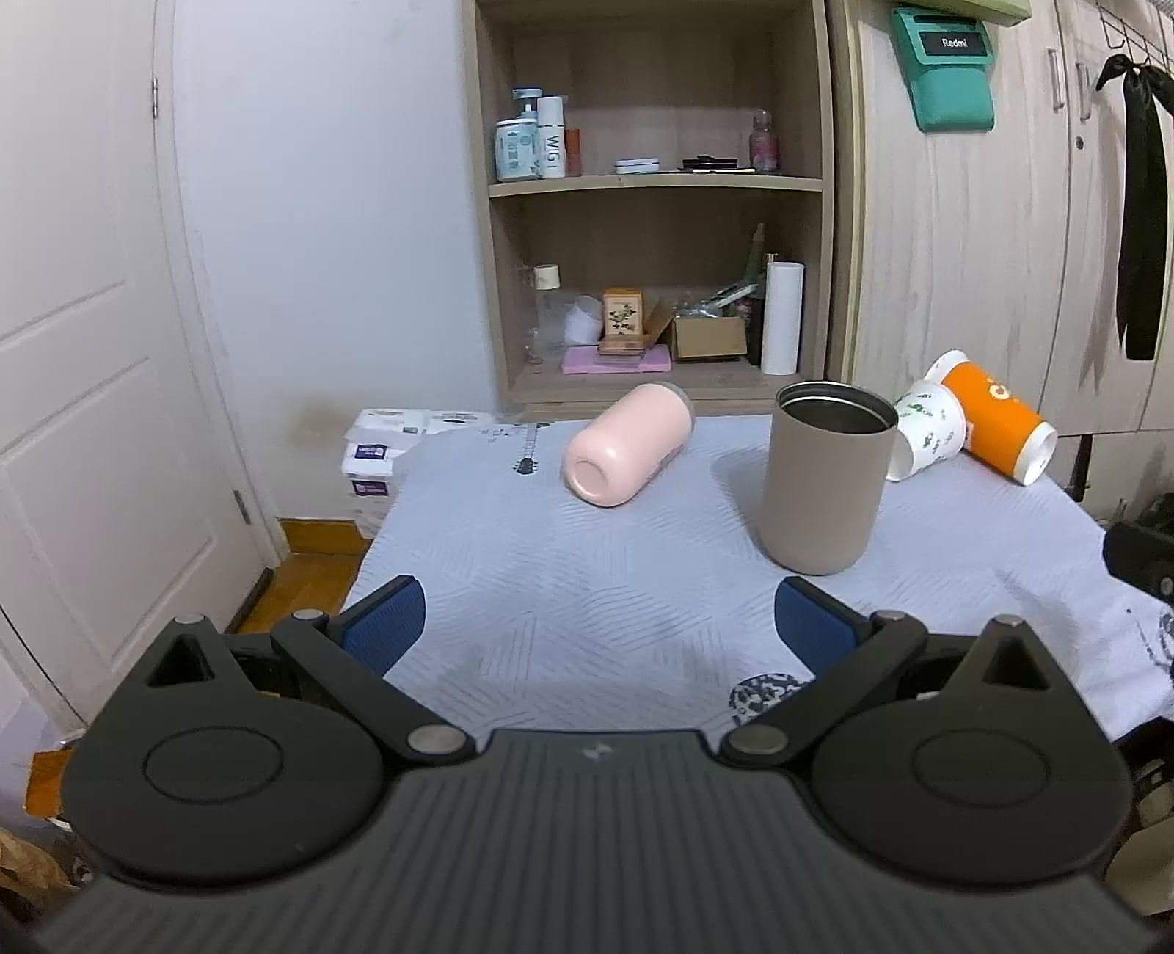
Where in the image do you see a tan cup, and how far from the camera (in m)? 826,481, 0.283 m
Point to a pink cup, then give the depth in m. 628,454, 0.375 m
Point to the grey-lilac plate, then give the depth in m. Not visible
